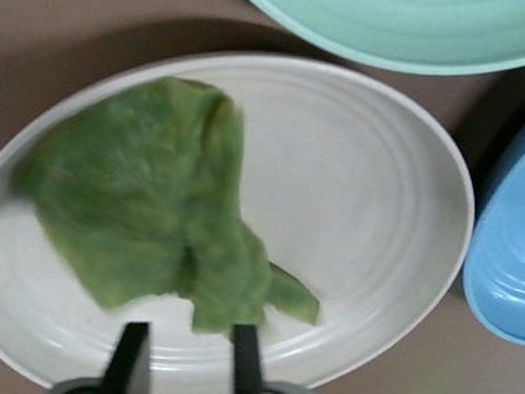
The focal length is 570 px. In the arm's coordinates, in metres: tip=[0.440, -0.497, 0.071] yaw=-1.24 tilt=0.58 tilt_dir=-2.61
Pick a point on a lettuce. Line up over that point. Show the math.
Lettuce: at (160, 197)
Where the gripper would land: (175, 240)
Error right in the image ≈ -0.003 m
Error up in the image ≈ 0.019 m
Image right, in the arm's axes = (cos(yaw), sin(yaw)) = (cos(-1.24), sin(-1.24)) = (0.325, -0.946)
Image up, in the arm's axes = (-sin(yaw), cos(yaw)) = (0.946, 0.325)
Move = error right × image right + error up × image up = -0.003 × (0.325, -0.946) + 0.019 × (0.946, 0.325) = (0.017, 0.009) m
Target = tip + move = (0.440, -0.497) + (0.017, 0.009) = (0.457, -0.488) m
Distance to move = √(0.017² + 0.009²) = 0.019 m
Already lined up (within 0.02 m)? 0.019 < 0.02, so yes
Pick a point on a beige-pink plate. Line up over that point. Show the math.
Beige-pink plate: at (369, 182)
Where the gripper would land: (175, 240)
Error right in the image ≈ 0.077 m
Error up in the image ≈ 0.005 m
Image right, in the arm's axes = (cos(yaw), sin(yaw)) = (cos(-1.24), sin(-1.24)) = (0.325, -0.946)
Image up, in the arm's axes = (-sin(yaw), cos(yaw)) = (0.946, 0.325)
Move = error right × image right + error up × image up = 0.077 × (0.325, -0.946) + 0.005 × (0.946, 0.325) = (0.030, -0.071) m
Target = tip + move = (0.440, -0.497) + (0.030, -0.071) = (0.470, -0.568) m
Distance to move = √(0.030² + (-0.071)²) = 0.077 m
Already lined up (within 0.02 m)? 0.077 ≥ 0.02, so no
